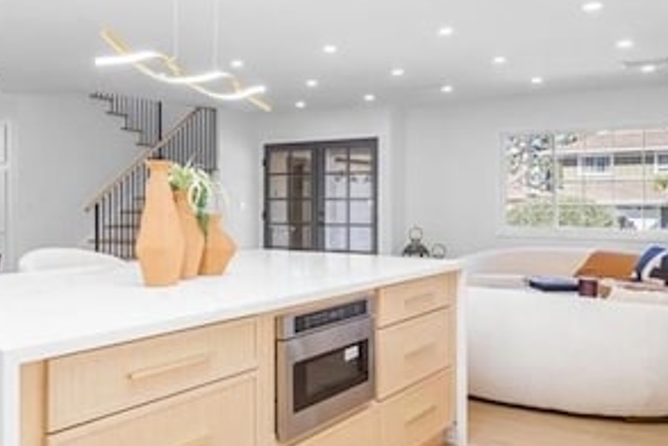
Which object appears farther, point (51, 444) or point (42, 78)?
point (42, 78)

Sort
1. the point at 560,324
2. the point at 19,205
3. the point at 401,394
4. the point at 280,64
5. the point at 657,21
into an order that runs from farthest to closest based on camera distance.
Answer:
the point at 19,205 → the point at 280,64 → the point at 657,21 → the point at 560,324 → the point at 401,394

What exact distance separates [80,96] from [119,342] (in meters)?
7.44

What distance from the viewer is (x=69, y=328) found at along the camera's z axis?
1.55 metres

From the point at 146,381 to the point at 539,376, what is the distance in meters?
2.87

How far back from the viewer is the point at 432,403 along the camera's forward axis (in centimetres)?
319

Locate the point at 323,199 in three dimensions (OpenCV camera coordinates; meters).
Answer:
(-0.17, -0.32, 9.81)

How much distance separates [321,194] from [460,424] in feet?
21.4

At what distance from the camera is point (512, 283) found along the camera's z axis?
22.0 ft

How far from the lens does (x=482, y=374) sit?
4.20 meters

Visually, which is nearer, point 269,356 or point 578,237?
point 269,356

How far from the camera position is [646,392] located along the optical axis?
383cm

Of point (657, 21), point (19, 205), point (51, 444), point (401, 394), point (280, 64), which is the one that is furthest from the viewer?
point (19, 205)

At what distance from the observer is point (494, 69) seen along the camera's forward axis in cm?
677

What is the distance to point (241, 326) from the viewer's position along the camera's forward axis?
6.63 feet

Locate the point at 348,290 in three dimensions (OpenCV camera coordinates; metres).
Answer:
(0.04, 0.23, 2.49)

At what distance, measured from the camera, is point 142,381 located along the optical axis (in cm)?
167

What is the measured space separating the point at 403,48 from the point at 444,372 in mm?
3254

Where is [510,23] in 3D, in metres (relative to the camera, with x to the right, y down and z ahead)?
(1.19, -1.36, 5.06)

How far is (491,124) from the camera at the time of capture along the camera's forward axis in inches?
346

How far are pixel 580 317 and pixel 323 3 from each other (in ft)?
7.68

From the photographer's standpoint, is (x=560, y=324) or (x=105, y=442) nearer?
(x=105, y=442)

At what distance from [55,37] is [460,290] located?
11.7 ft
